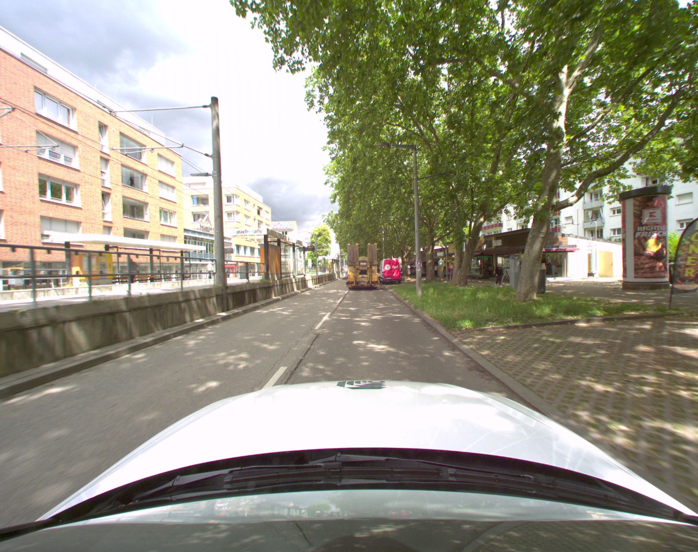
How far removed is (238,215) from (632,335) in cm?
5241

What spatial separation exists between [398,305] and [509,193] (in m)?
5.94

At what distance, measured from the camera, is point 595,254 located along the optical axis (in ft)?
71.6

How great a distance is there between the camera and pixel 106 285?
17.4 meters

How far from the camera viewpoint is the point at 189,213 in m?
49.4

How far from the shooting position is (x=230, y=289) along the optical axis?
1059cm

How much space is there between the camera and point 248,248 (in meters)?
54.0

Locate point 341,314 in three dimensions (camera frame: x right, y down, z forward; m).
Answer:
(-0.24, 1.33, 10.48)

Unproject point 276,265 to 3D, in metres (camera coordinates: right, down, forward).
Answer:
(-3.99, -0.58, 16.44)

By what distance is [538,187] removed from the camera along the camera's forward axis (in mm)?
8549

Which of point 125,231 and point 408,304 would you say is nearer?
point 408,304

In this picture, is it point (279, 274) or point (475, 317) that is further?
point (279, 274)

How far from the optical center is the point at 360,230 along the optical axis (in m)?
35.2

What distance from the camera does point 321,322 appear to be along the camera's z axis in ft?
28.8

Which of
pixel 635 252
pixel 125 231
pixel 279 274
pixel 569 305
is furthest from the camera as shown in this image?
pixel 125 231

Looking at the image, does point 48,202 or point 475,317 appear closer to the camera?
point 475,317

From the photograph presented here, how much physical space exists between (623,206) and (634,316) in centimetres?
889

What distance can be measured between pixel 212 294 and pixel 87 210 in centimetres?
2133

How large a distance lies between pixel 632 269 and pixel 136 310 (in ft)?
57.9

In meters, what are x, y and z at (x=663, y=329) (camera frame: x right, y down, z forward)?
(6.16, 1.03, 5.62)

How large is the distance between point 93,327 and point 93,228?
24.1m

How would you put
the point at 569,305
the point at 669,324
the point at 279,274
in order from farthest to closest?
1. the point at 279,274
2. the point at 569,305
3. the point at 669,324

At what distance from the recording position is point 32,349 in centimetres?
442
